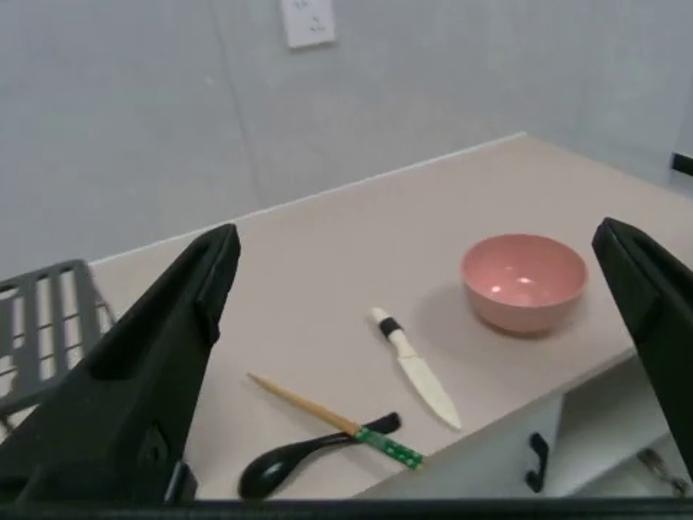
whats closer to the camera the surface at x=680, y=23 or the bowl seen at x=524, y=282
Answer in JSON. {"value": "bowl seen at x=524, y=282"}
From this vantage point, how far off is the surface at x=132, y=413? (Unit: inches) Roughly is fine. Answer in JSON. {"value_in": 3}
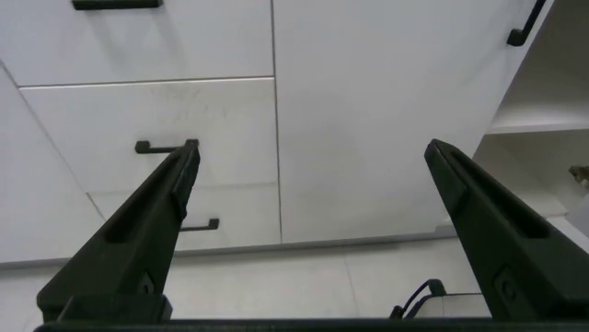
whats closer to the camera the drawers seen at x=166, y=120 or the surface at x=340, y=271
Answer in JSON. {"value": "drawers seen at x=166, y=120"}
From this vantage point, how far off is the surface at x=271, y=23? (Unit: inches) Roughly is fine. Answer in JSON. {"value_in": 16}
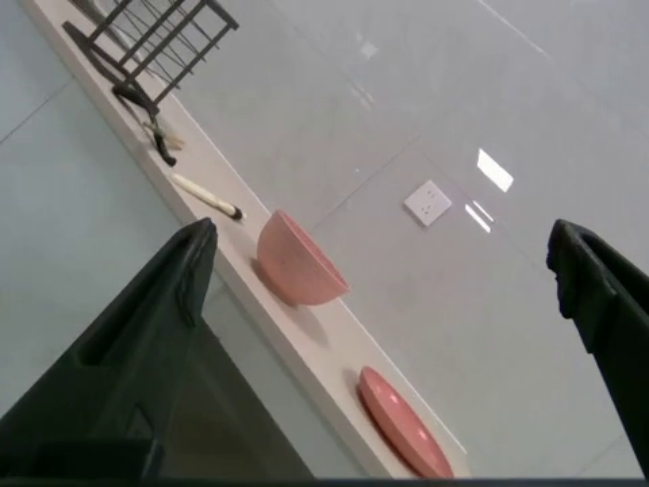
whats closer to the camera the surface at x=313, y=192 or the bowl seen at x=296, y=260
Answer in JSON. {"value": "bowl seen at x=296, y=260"}
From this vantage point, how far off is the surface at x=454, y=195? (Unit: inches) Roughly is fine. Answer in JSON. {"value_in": 42}
